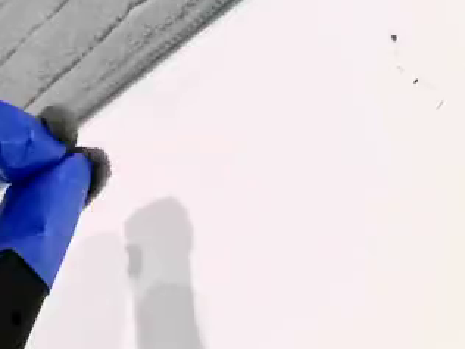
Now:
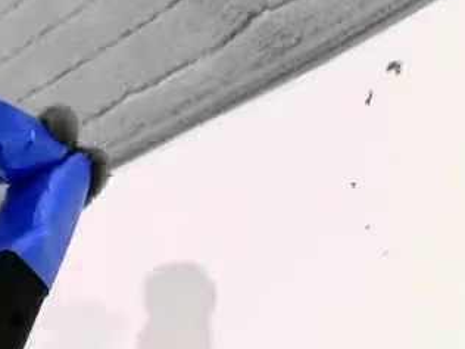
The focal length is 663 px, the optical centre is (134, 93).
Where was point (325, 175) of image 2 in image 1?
[359, 49]
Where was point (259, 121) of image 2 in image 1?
[277, 5]
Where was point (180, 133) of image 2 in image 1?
[191, 37]
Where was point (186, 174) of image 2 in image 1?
[202, 79]
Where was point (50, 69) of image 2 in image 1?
out of view
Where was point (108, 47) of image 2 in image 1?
out of view
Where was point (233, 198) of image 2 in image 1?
[256, 94]
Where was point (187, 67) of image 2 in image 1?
out of view
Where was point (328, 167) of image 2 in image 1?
[362, 39]
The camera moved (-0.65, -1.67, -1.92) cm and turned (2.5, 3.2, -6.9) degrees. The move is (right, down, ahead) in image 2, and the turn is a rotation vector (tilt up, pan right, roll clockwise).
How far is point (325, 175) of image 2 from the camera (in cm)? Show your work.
In image 1: (359, 49)
Lens distortion: small
With the camera's turn undone = (359, 49) rotated by (-2.5, -3.2, 6.9) degrees = (320, 103)
Disparity in y = 103 - 175 = -72 px
Pixels from centre = 103 - 93 = 10 px
Depth = (focal length * move down - pixels from centre * move ahead) / disparity = (663 * (-1.67) - 10 * (-1.92)) / (-72) = (-1107.21 - (-19.2)) / (-72) = -1088.01 / (-72) = 15.1 cm
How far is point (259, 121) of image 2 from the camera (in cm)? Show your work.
In image 1: (277, 5)
Lens distortion: small
With the camera's turn undone = (277, 5) rotated by (-2.5, -3.2, 6.9) degrees = (246, 50)
Disparity in y = 50 - 121 = -71 px
Pixels from centre = 50 - 93 = -43 px
Depth = (focal length * move down - pixels from centre * move ahead) / disparity = (663 * (-1.67) - (-43) * (-1.92)) / (-71) = (-1107.21 - 82.56) / (-71) = -1189.77 / (-71) = 16.8 cm
